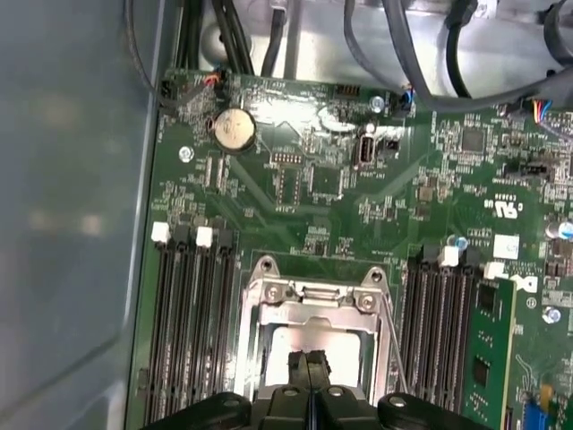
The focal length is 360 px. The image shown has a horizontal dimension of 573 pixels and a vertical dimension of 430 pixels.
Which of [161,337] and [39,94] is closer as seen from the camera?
[39,94]

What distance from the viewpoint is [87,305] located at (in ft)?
0.442

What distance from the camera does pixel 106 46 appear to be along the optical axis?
0.430ft

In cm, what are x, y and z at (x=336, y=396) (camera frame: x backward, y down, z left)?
(-10.8, 5.4, -1.6)

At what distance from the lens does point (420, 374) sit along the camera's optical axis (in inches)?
6.97

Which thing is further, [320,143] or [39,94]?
[320,143]

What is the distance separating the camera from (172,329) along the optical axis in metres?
0.177

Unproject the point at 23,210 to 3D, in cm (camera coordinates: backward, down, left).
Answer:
(-9.7, -0.2, 7.2)

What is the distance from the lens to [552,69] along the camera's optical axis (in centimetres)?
19.7

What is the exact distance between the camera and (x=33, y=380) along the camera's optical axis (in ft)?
0.355

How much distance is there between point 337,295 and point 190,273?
7.3 centimetres

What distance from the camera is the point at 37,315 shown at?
10.7 cm

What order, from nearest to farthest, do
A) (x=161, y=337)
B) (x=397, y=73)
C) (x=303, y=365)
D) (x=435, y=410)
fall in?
(x=435, y=410), (x=303, y=365), (x=161, y=337), (x=397, y=73)

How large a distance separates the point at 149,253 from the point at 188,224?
2.4cm

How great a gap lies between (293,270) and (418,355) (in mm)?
76

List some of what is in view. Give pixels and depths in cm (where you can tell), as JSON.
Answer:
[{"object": "socket", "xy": [309, 301], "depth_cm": 17.4}, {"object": "thin lever wire", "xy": [395, 345]}, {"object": "green memory stick", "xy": [493, 358], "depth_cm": 15.6}, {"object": "board", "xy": [295, 171], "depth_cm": 18.1}, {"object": "cpu", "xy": [345, 354], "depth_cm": 17.2}]

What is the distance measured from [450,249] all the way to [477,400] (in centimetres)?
7.2

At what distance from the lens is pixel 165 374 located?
176 millimetres
